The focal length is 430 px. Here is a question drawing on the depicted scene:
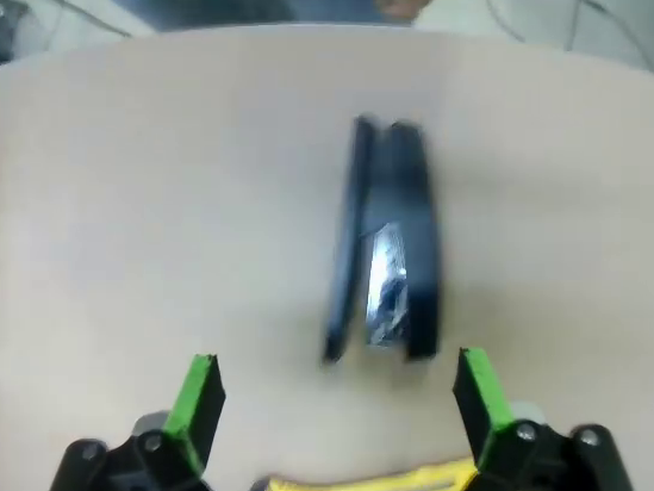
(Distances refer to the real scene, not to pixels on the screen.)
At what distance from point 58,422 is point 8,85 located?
299mm

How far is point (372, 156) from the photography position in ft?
0.667

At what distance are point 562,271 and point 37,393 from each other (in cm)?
39.1

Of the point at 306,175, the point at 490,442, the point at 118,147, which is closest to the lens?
the point at 490,442

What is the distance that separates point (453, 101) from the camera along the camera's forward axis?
220 mm

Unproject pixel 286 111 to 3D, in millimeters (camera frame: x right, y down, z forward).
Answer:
(-23, -78, 239)

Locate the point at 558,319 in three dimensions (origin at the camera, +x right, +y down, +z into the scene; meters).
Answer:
(0.127, 0.040, 0.209)

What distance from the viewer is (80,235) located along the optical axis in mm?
270

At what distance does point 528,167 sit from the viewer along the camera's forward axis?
0.212 metres

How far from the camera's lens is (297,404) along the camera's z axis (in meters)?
0.238

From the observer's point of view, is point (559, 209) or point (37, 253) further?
point (37, 253)

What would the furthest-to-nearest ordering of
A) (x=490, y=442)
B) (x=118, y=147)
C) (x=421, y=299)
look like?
(x=118, y=147) → (x=421, y=299) → (x=490, y=442)

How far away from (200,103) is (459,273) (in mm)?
184

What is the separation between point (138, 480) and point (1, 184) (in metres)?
0.329

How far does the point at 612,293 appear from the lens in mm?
202

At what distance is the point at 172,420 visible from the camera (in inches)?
4.09

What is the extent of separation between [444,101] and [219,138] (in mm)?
133

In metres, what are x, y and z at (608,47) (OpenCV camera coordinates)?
(0.888, -0.625, 1.041)

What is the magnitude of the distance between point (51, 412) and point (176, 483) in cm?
28.4

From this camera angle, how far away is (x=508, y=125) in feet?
0.702

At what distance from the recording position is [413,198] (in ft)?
0.657

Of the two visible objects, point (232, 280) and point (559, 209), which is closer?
point (559, 209)
